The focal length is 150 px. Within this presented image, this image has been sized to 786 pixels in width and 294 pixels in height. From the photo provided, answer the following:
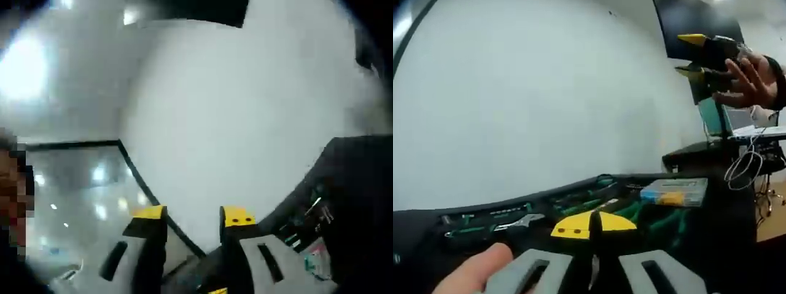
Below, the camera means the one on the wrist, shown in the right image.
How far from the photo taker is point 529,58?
2.088 ft

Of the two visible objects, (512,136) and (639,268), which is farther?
(512,136)

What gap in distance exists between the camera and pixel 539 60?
66.8 cm

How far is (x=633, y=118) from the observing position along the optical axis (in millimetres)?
1041

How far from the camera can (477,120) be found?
0.491 meters

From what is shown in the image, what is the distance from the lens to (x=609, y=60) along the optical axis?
96.2 centimetres

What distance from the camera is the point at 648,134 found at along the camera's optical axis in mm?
1129

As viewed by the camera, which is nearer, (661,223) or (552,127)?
(661,223)

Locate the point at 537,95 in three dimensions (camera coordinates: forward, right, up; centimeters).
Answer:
(66.0, -24.5, 24.0)

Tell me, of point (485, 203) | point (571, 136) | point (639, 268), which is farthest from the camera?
point (571, 136)

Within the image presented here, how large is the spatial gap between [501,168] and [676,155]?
122.7 cm

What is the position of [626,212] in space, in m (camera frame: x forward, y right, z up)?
(0.227, 0.058, -0.107)

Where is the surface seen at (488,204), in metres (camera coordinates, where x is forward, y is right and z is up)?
(0.459, -0.391, -0.219)

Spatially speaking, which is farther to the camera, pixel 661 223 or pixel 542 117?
pixel 542 117

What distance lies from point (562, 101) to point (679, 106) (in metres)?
1.501

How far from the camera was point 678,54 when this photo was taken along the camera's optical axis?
0.394m

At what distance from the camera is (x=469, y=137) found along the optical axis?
0.465 m

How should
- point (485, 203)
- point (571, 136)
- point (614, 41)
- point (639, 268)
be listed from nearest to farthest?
point (639, 268) → point (485, 203) → point (571, 136) → point (614, 41)

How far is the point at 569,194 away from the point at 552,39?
0.841 meters

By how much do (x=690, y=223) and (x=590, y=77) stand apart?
88.4 centimetres

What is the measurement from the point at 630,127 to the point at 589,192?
0.727 metres

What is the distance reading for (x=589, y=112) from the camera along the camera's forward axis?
825 millimetres

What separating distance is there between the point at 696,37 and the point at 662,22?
0.350 meters
